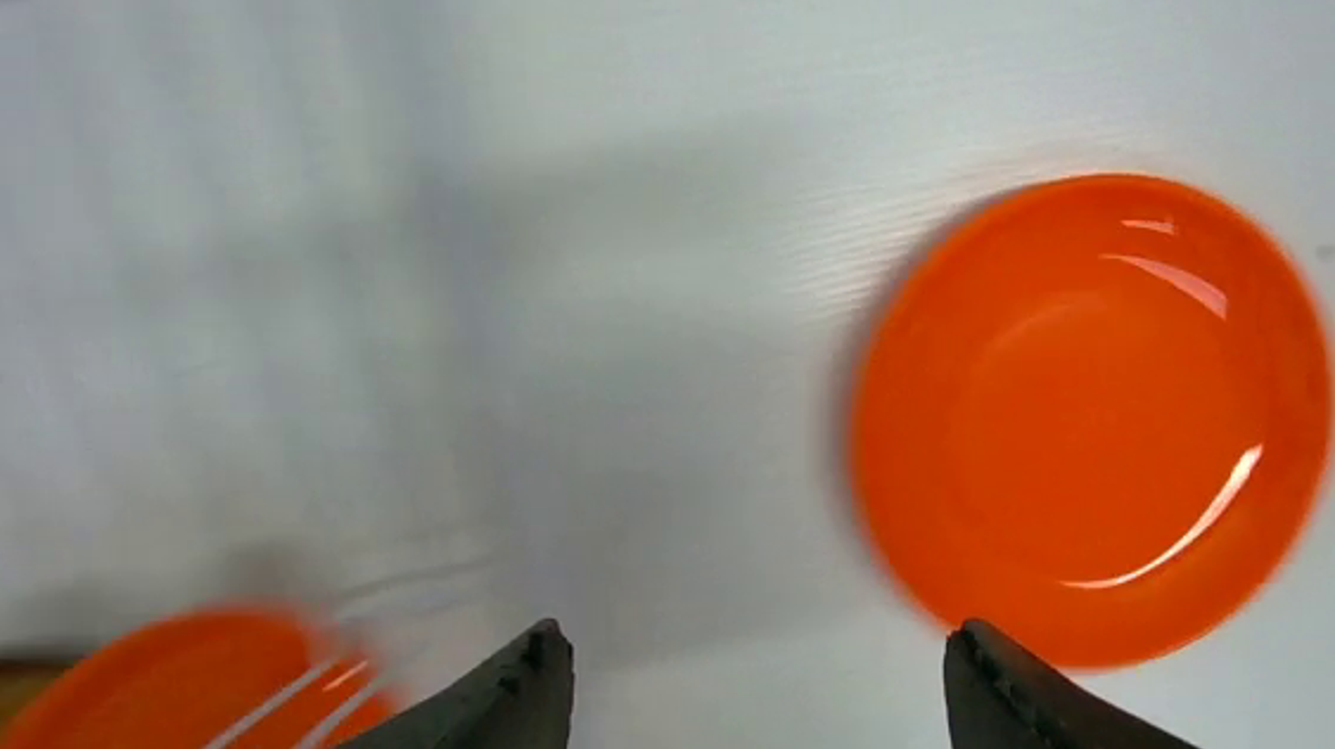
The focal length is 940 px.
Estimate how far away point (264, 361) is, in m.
0.297
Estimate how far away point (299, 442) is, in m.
0.303
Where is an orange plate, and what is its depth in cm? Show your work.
Location: (1096, 406)
Opposite edges: (877, 332), (1312, 497)
Apparent span = √((1312 − 877)² + (497 − 332)²) = 465 px
True span ≈ 15.4 cm
Distance = focal length × true span ÷ apparent span = 940 × 15.4 ÷ 465 = 31.1 cm
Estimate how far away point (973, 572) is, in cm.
31.1
